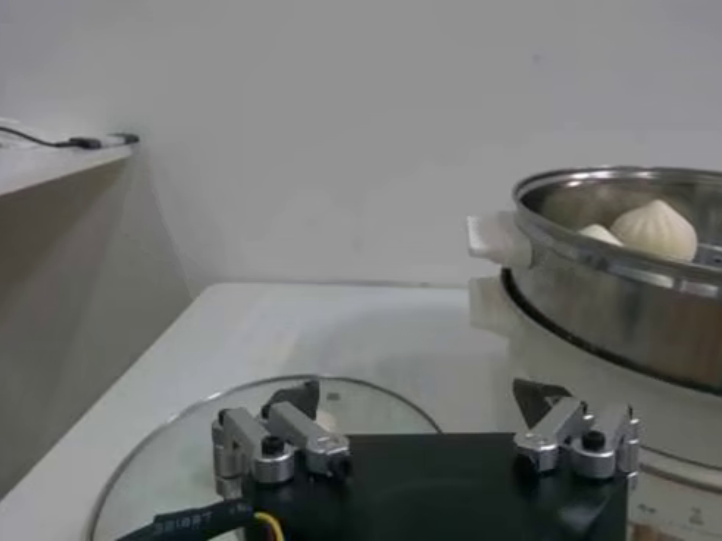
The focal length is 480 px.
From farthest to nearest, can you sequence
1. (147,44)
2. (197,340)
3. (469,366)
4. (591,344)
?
1. (147,44)
2. (197,340)
3. (469,366)
4. (591,344)

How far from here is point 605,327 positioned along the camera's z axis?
0.283 metres

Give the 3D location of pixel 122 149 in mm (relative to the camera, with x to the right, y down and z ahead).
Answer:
(-322, -164, 676)

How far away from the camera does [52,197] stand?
75.1 cm

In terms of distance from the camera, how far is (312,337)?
60.6 cm

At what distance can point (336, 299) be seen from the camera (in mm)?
698

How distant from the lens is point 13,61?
2.241ft

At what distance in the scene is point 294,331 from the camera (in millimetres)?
622

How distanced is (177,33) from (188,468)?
1.749ft

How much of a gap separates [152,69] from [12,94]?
21.0cm

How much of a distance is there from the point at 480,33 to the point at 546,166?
0.633 ft

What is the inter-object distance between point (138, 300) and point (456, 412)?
0.570 m

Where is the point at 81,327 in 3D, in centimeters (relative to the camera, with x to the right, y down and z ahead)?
(-46.7, 9.5, 83.7)

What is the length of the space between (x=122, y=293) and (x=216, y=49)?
412 mm

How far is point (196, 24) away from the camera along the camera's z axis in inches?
24.93

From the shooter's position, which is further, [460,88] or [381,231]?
[381,231]

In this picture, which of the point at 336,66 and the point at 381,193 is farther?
the point at 381,193

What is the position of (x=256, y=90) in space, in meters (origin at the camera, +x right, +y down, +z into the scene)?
(-0.138, -0.240, 0.655)

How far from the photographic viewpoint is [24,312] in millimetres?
838

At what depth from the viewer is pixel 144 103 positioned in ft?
2.239

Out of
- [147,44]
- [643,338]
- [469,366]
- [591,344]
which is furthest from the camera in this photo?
[147,44]

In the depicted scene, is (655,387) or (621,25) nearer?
(655,387)

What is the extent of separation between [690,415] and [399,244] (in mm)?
483
